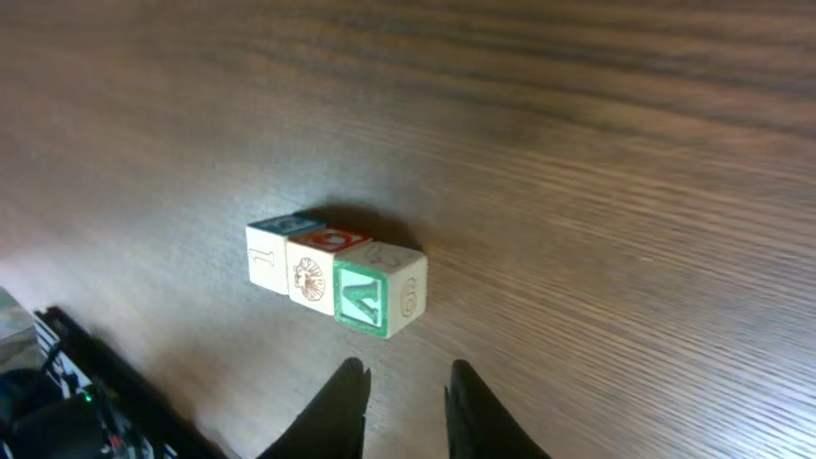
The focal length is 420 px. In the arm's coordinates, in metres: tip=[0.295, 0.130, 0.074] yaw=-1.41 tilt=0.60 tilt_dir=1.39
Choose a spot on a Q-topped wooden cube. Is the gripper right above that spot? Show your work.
Q-topped wooden cube: at (380, 272)
Going straight down, the gripper lands at: (521, 273)
Gap right in the picture ≈ -0.048 m
Gap up in the picture ≈ 0.001 m
Picture right, in the arm's axes = (cos(yaw), sin(yaw)) = (cos(-1.41), sin(-1.41)) = (0.160, -0.987)
Picture up, in the arm's axes = (-sin(yaw), cos(yaw)) = (0.987, 0.160)
Move = gap right × picture right + gap up × picture up = -0.048 × (0.160, -0.987) + 0.001 × (0.987, 0.160) = (-0.007, 0.048) m
Target = tip + move = (0.295, 0.130) + (-0.007, 0.048) = (0.288, 0.178) m
Distance to move = √((-0.007)² + 0.048²) = 0.049 m
Lined up (within 0.02 m)? 0.049 ≥ 0.02, so no
